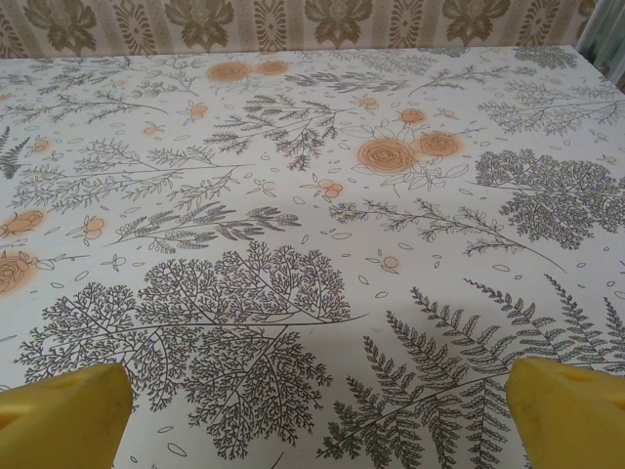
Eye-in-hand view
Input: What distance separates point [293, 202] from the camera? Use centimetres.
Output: 23.9 centimetres
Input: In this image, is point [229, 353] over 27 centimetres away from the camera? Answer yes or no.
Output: No
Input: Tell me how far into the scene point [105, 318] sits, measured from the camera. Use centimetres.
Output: 18.7 centimetres
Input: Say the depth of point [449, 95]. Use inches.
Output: 12.7 inches
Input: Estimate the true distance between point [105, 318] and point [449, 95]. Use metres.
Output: 0.302 metres
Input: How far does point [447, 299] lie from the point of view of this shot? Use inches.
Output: 7.6 inches
